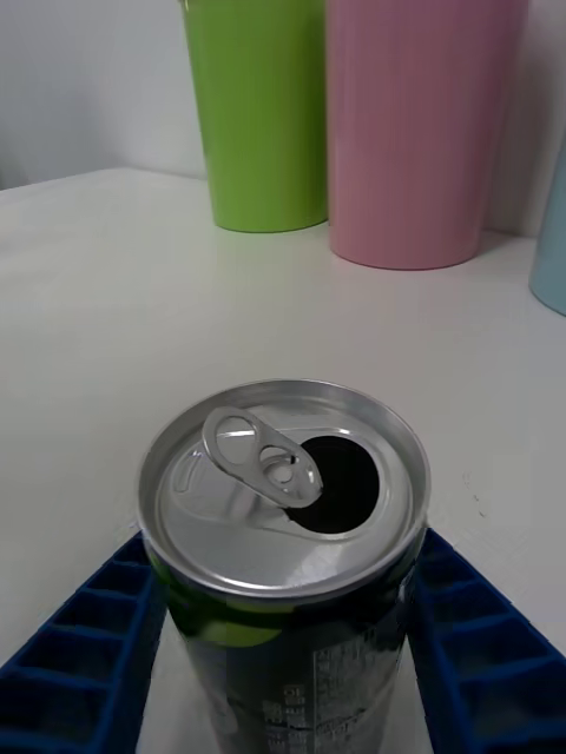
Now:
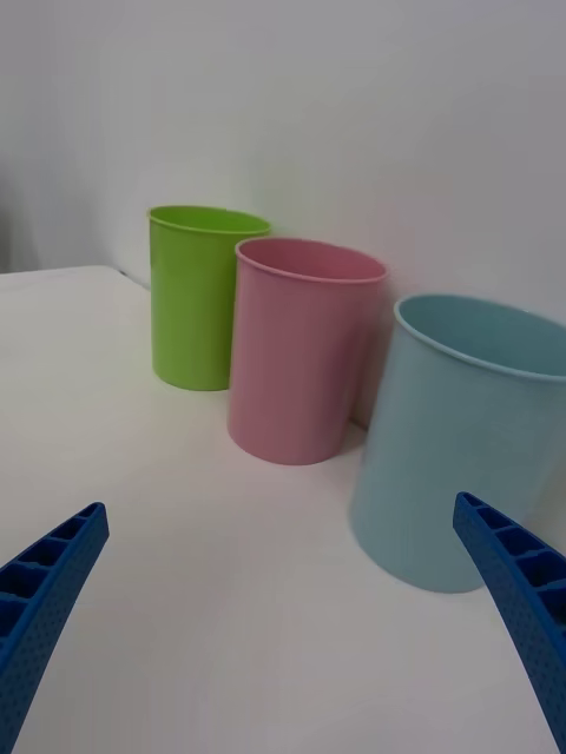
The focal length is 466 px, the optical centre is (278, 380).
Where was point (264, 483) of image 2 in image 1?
[415, 287]
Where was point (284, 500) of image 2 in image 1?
[450, 297]
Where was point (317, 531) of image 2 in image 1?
[512, 315]
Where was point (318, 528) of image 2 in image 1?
[511, 313]
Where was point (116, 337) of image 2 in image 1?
[164, 210]
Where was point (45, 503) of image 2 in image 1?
[157, 342]
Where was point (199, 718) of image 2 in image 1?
[497, 508]
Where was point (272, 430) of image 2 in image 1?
[410, 222]
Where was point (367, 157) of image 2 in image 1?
out of view
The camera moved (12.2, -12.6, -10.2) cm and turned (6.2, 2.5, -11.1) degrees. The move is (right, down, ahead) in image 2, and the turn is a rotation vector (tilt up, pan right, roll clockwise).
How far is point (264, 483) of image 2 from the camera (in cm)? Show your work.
Same point in image 1: (415, 287)
Lens distortion: small
With the camera's turn undone = (415, 287) rotated by (-6.2, -2.5, 11.1) degrees = (402, 364)
Disparity in x = 402 − 264 = 138 px
Pixels from centre = 402 − 278 = 124 px
Depth = (focal length × move right − pixels from centre × move ahead) ÷ disparity = (466 × 12.2 − 124 × (-10.2)) ÷ 138 = (5685.2 − (-1264.8)) ÷ 138 = 6950 ÷ 138 = 50.4 cm
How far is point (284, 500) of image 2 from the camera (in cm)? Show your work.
Same point in image 1: (450, 297)
Lens distortion: small
With the camera's turn undone = (450, 297) rotated by (-6.2, -2.5, 11.1) degrees = (433, 381)
Disparity in x = 433 − 284 = 149 px
Pixels from centre = 433 − 278 = 155 px
Depth = (focal length × move right − pixels from centre × move ahead) ÷ disparity = (466 × 12.2 − 155 × (-10.2)) ÷ 149 = (5685.2 − (-1581)) ÷ 149 = 7266.2 ÷ 149 = 48.8 cm
